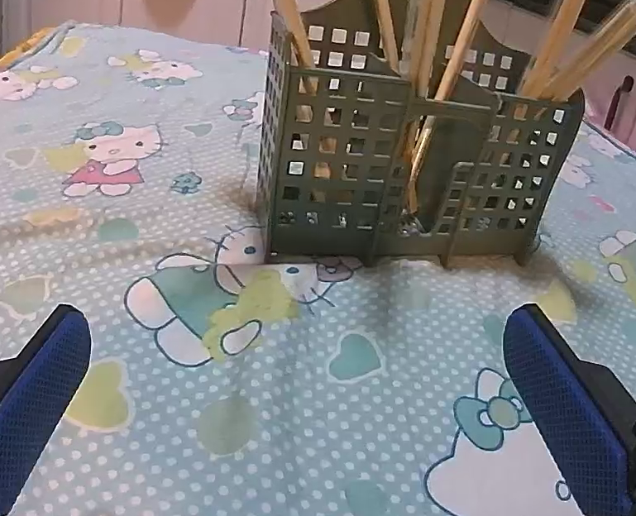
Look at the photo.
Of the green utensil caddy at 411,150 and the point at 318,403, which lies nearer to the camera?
the point at 318,403

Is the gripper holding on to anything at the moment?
No, its fingers are open with nothing held between them.

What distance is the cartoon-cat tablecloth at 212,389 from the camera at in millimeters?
~195mm

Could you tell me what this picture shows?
A dark green slotted holder with wooden sticks in it stands on a pale blue cloth printed with cartoon cats, with two blue gripper fingers at the sides.

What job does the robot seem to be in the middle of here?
Possibly reaching for the holder or its sticks

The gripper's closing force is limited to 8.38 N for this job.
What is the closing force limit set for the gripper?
The closing force limit is 8.38 N.

